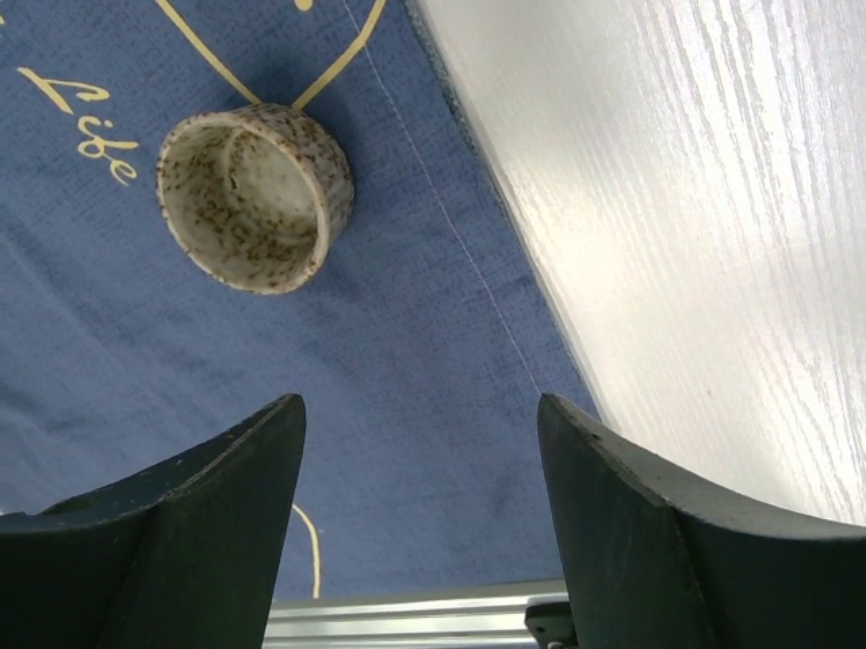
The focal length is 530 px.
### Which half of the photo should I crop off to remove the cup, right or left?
left

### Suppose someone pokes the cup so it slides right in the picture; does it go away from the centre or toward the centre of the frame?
toward the centre

